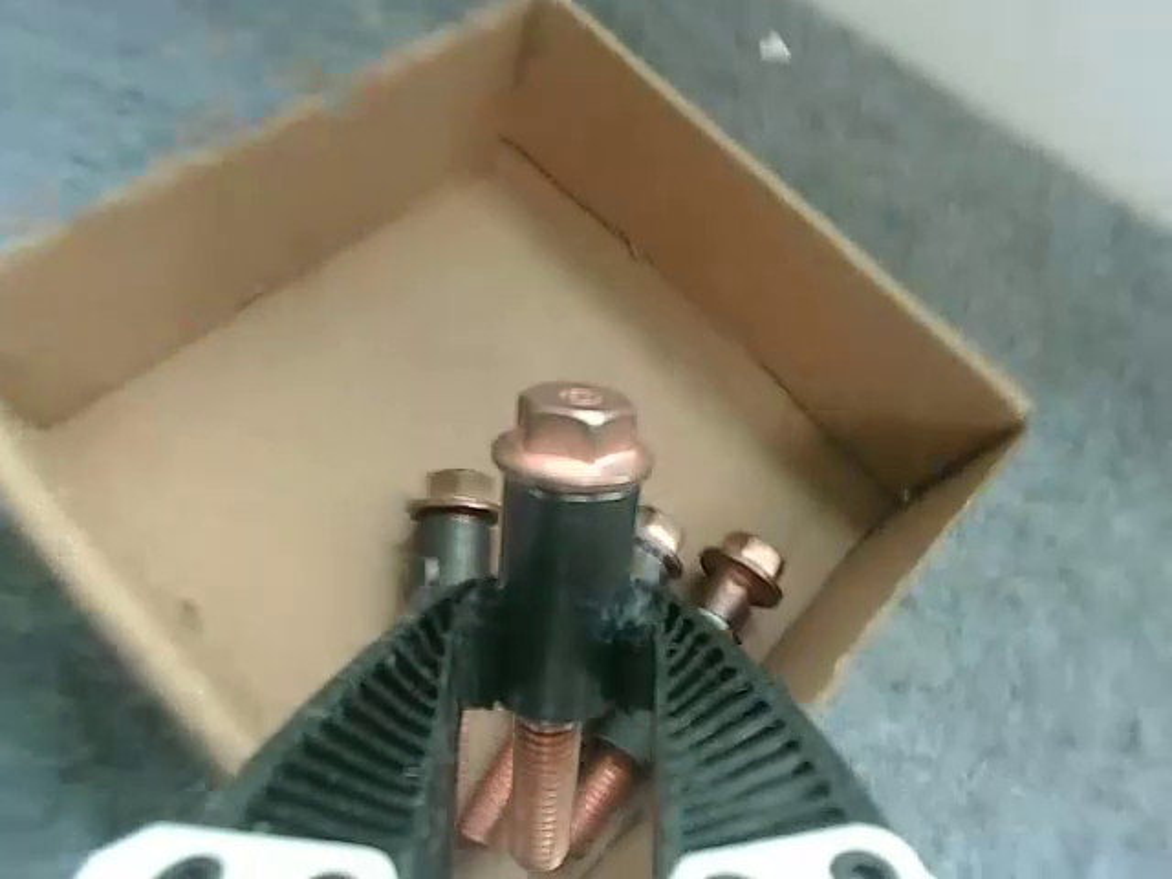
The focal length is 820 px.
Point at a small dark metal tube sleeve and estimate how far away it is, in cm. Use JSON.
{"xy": [568, 544], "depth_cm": 10.6}
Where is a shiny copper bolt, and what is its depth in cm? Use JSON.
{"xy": [742, 568], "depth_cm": 17.9}
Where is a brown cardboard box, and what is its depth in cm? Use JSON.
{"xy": [306, 321], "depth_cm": 20.3}
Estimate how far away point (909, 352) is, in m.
0.182
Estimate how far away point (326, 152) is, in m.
0.183
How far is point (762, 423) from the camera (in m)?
0.217
